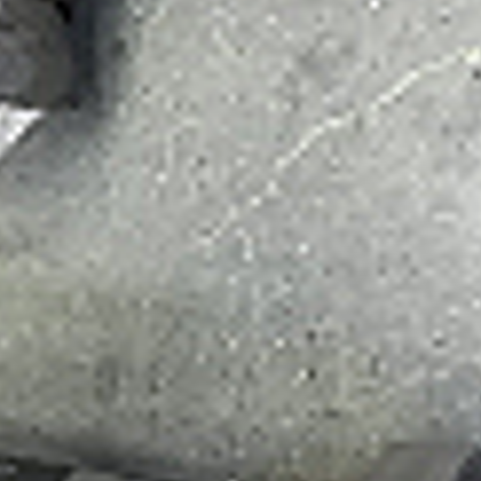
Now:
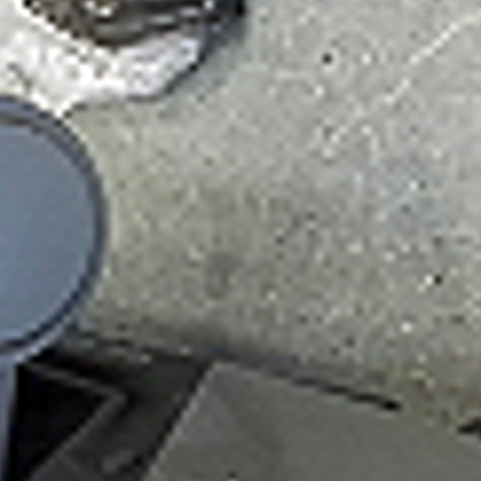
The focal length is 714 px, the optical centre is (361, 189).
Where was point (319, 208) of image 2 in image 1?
[199, 309]
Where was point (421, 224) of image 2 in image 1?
[293, 320]
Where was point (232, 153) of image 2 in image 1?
[116, 257]
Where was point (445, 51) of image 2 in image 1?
[307, 155]
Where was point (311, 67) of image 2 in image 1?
[188, 171]
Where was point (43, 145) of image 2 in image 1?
out of view
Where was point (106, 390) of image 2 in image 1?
out of view
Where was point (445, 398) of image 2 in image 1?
out of view
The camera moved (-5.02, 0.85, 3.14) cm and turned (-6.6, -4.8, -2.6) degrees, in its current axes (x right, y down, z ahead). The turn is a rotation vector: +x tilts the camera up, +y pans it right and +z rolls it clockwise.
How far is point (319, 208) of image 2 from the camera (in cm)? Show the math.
Match in image 1: (199, 309)
Lens distortion: small
Corrected for the turn = (199, 309) rotated by (6.6, 4.8, 2.6) degrees = (259, 219)
Shift in x = 259 − 319 = -60 px
Pixels from centre = 259 − 361 = -102 px
Depth = (focal length × move right − pixels from centre × move ahead) / shift = (714 × (-5.02) − (-102) × 3.14) / (-60) = (-3584.28 − (-320.28)) / (-60) = -3264 / (-60) = 54.4 cm
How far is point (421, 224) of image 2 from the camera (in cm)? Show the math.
Match in image 1: (293, 320)
Lens distortion: small
Corrected for the turn = (293, 320) rotated by (6.6, 4.8, 2.6) degrees = (350, 234)
Shift in x = 350 − 421 = -71 px
Pixels from centre = 350 − 361 = -11 px
Depth = (focal length × move right − pixels from centre × move ahead) / shift = (714 × (-5.02) − (-11) × 3.14) / (-71) = (-3584.28 − (-34.54)) / (-71) = -3549.74 / (-71) = 50.0 cm
